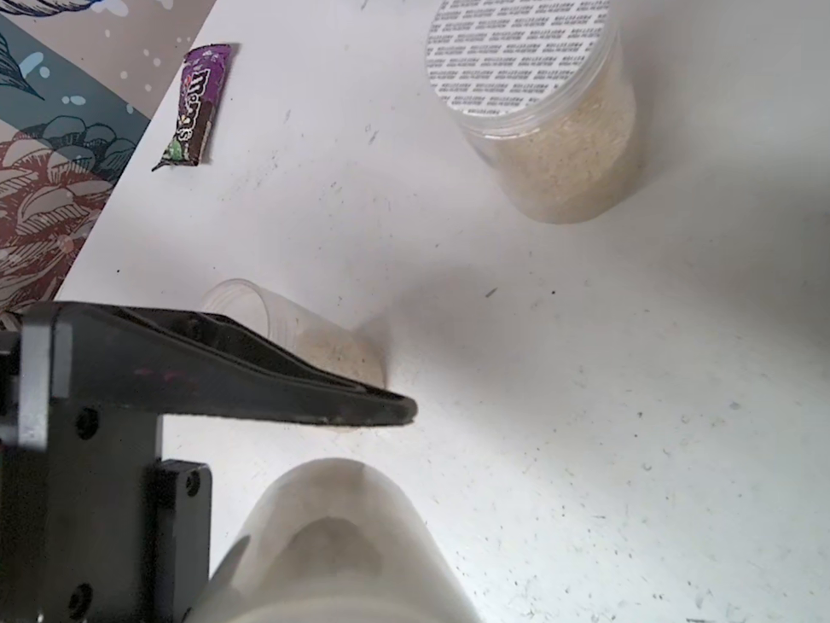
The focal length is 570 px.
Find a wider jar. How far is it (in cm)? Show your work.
Pixel: (527, 72)
Edges: (445, 103), (623, 64)
Apparent size = sqrt((623 - 445)^2 + (103 - 64)^2) = 182 px
Actual size: about 7.9 cm
Depth = focal length * actual size / apparent size = 570 * 7.9 / 182 = 24.7 cm
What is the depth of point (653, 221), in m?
0.320
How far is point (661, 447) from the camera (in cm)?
29.2
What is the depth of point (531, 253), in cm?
35.4
